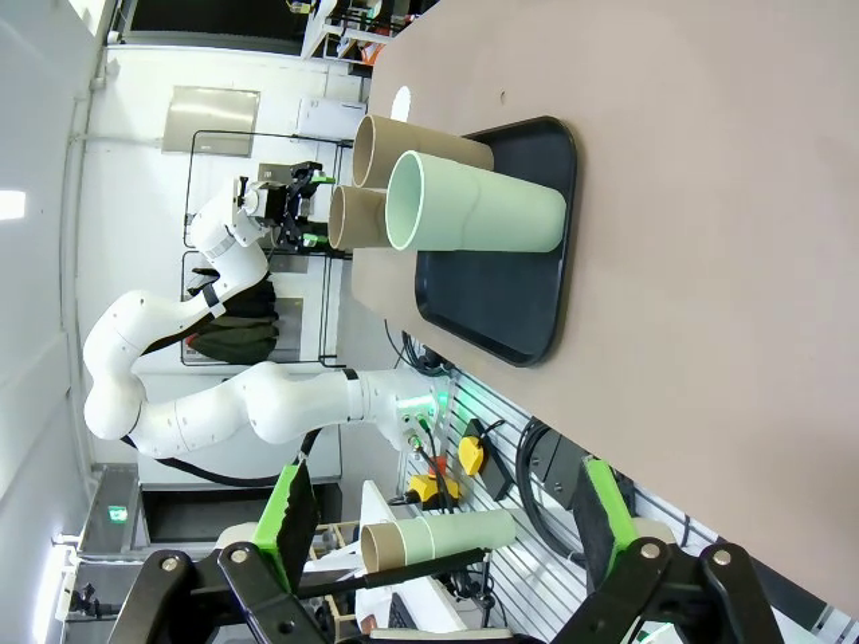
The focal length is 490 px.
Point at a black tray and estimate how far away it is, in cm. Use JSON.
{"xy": [497, 301], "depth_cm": 56.7}
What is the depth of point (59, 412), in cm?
333.8
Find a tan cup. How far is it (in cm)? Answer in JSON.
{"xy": [383, 140], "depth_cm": 49.1}
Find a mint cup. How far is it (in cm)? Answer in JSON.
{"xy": [446, 204], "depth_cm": 38.2}
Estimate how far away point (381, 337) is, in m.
3.534
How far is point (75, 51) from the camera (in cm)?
257.9
